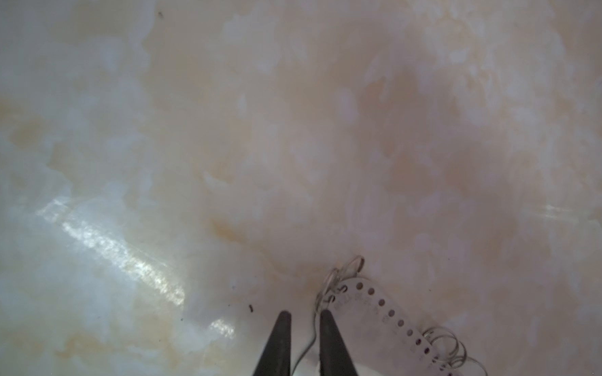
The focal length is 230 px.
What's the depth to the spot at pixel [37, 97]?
8.6 cm
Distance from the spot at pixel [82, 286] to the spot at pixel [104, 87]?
7.6 cm
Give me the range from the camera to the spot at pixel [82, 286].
9.5 cm
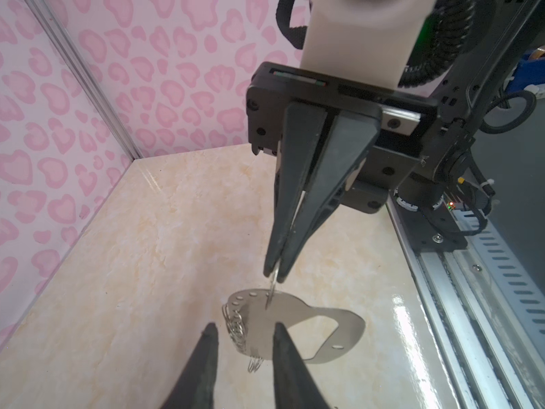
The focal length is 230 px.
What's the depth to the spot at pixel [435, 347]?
30.8 cm
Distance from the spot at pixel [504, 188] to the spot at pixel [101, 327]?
73.0 cm
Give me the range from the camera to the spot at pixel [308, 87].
12.8 cm
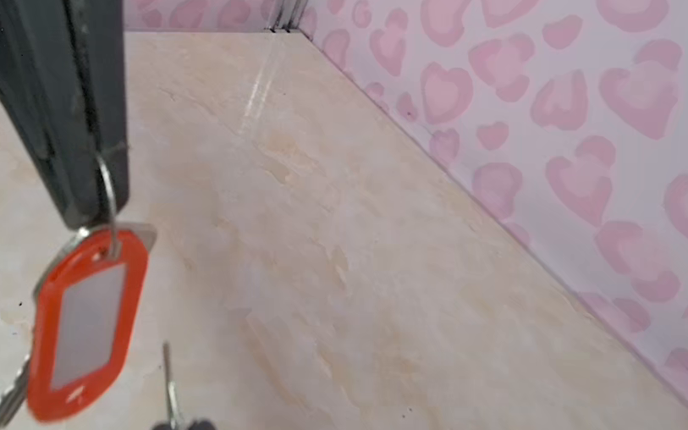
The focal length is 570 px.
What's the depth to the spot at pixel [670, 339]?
63.6 cm
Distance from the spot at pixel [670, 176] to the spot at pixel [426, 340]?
27.1 cm
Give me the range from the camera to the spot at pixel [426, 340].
51.4 cm
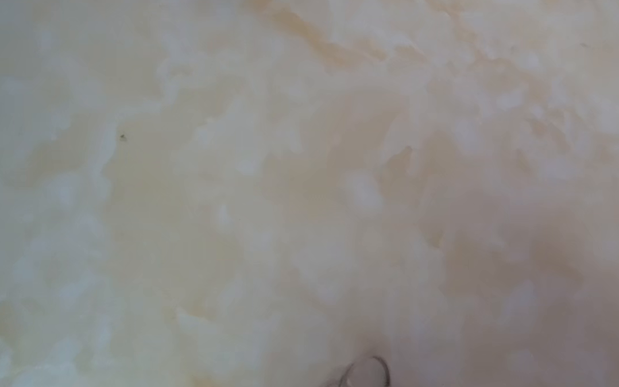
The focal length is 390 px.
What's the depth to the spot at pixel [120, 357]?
13.8 cm
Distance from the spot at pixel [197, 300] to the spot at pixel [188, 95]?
7.2 cm
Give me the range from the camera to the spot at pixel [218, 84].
16.1 cm
